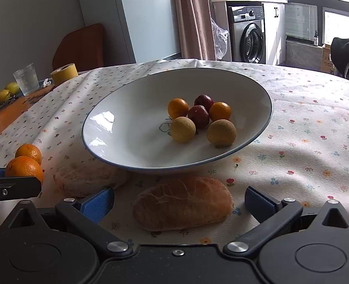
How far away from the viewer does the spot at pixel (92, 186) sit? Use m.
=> 0.167 meters.
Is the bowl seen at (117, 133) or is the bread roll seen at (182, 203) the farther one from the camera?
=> The bowl.
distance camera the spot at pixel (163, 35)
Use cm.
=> 103.5 centimeters.
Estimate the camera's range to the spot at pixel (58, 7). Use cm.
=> 97.3 centimeters.
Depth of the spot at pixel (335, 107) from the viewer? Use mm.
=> 219 millimeters.
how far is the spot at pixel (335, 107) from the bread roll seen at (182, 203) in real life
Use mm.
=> 252 millimeters.
